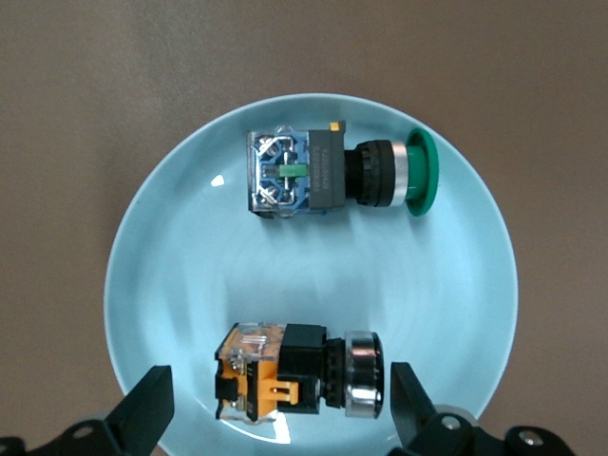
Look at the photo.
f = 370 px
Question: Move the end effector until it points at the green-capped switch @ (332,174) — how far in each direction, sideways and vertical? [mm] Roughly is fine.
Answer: right by 21, up by 87

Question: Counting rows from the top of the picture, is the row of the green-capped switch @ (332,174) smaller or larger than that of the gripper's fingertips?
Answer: smaller

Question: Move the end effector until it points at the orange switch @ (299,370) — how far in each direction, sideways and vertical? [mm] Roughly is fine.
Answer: right by 7, up by 9

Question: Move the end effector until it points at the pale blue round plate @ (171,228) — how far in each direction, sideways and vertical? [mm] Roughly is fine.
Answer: left by 52, up by 63

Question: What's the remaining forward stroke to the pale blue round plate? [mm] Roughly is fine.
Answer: 11

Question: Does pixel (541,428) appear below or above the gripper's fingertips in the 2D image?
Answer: below

